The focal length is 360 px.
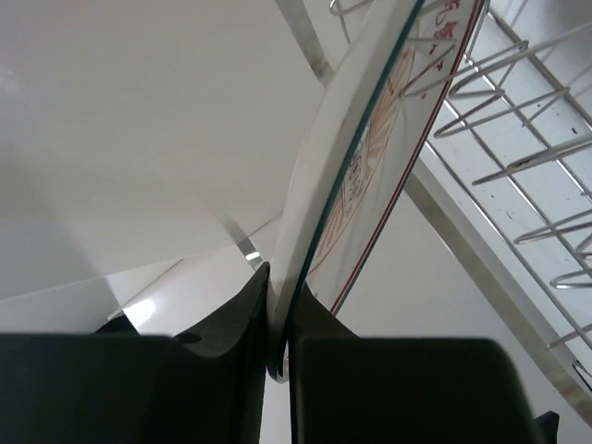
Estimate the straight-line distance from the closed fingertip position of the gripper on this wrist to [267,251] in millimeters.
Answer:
881

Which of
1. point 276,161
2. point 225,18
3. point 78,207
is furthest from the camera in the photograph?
point 276,161

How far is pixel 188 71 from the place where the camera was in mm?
292

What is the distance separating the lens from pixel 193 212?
0.588 meters

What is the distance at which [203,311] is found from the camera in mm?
1064

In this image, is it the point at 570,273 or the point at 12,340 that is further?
the point at 570,273

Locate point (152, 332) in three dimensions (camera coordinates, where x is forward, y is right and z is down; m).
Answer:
(1.106, -0.443, 0.322)

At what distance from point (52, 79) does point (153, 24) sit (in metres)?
0.071

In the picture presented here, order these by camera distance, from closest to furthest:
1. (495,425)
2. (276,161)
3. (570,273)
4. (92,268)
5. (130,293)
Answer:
(495,425) → (570,273) → (92,268) → (276,161) → (130,293)

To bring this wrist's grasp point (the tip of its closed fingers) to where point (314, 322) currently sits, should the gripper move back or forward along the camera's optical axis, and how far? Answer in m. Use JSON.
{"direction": "back", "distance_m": 0.064}

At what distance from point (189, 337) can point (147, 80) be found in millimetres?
256

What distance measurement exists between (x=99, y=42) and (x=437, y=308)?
95.7 centimetres

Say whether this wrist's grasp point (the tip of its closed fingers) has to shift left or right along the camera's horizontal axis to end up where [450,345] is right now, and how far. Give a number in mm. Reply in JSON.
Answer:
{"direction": "right", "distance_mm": 21}

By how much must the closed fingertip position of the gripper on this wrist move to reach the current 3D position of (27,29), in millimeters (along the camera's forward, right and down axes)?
(37, -133, -120)

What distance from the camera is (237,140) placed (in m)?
0.465

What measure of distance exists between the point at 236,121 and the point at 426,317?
0.786 metres

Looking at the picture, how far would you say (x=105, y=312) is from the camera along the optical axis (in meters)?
1.147

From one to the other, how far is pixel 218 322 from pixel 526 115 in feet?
1.013

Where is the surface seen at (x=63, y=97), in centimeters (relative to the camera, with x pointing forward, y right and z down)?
(23.6, -15.4, -8.6)

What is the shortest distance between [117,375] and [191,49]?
290 mm

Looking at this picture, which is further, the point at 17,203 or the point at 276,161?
the point at 276,161

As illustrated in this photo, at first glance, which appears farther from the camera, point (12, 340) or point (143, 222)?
point (143, 222)

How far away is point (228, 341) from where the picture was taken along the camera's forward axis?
0.226 ft

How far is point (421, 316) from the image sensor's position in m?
0.976

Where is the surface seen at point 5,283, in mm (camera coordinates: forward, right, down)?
(379, -309, 59)

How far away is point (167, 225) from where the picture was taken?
1.826 ft

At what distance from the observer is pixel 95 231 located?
0.422 metres
